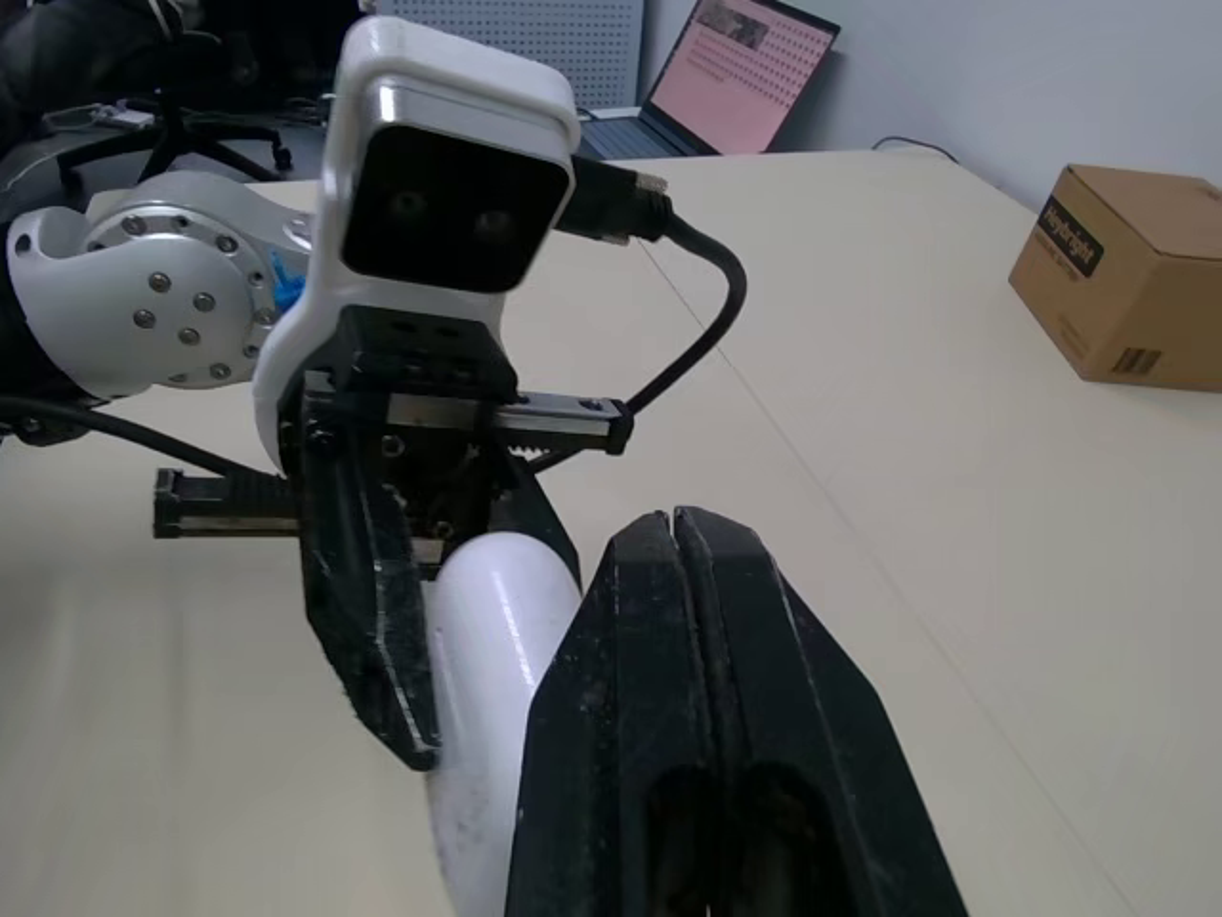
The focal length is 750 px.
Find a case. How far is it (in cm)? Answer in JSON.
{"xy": [503, 707], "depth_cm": 8.4}
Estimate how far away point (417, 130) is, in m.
0.126
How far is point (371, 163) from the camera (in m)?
0.131
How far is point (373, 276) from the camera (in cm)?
15.7
